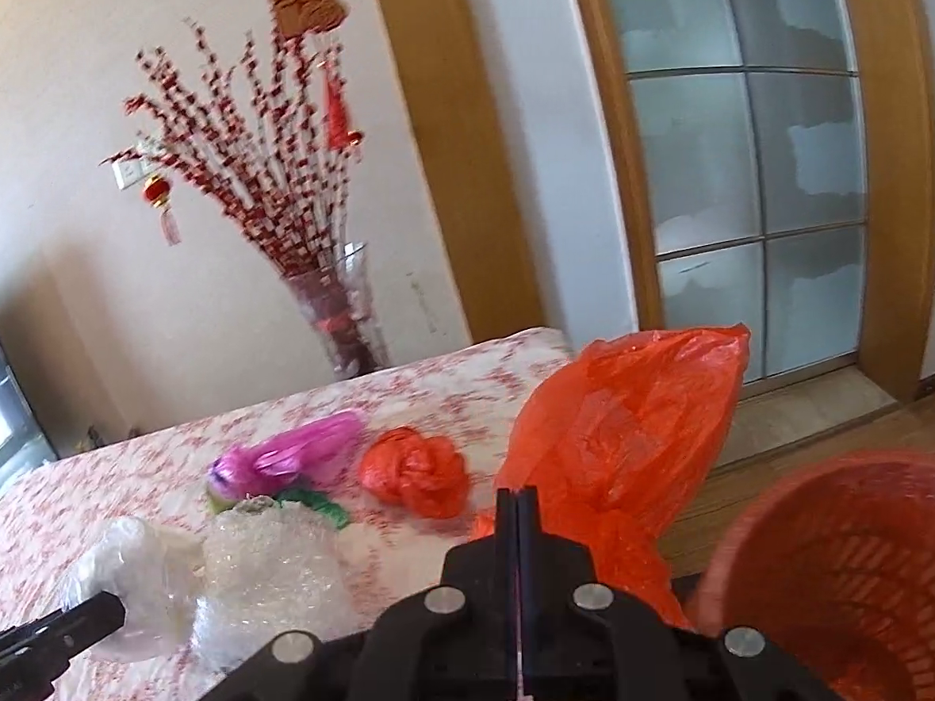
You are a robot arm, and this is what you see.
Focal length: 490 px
Tell me whether the orange plastic bag seen at (409, 469) is left or right of the orange basket seen at (885, 568) in the image.
Answer: left
Is the width of the orange plastic bag seen at (409, 469) over 100 mm? Write 1 for yes and 0 for no.
Answer: 0
